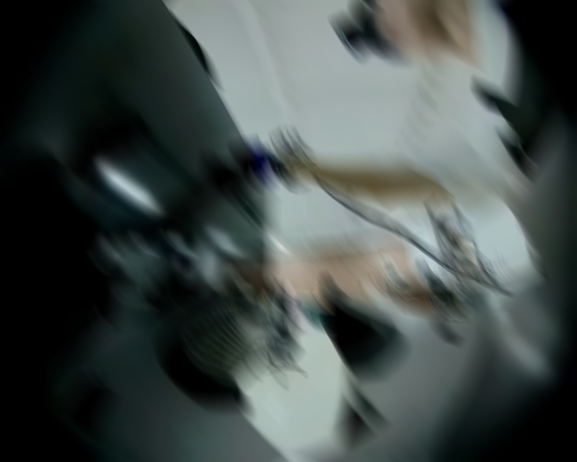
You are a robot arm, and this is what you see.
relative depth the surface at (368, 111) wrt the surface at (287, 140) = 0.8 m
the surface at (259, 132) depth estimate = 1.4 m
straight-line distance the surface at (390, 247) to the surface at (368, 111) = 4.4 m
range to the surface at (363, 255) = 4.2 m
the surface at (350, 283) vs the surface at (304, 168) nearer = the surface at (304, 168)
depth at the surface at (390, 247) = 4.1 m
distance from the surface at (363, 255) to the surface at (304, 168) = 4.7 m
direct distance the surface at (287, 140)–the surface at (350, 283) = 4.6 m
